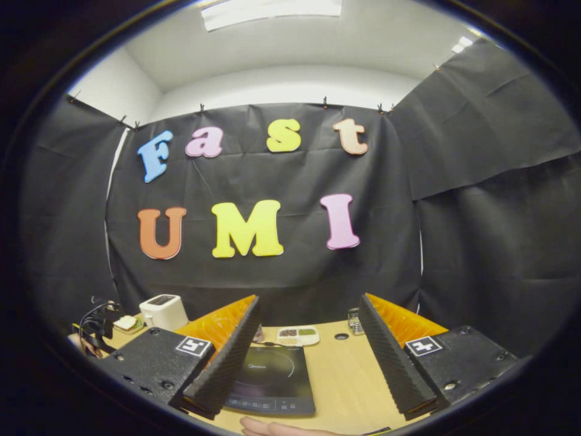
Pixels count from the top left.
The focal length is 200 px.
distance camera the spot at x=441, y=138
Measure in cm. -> 65.6 centimeters
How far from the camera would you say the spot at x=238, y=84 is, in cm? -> 162.0 centimeters
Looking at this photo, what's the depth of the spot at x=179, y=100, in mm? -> 1612 millimeters
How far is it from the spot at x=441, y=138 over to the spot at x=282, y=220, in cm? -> 95.1 centimeters
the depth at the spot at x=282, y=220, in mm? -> 983 millimeters
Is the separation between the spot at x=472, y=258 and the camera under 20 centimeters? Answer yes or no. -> No
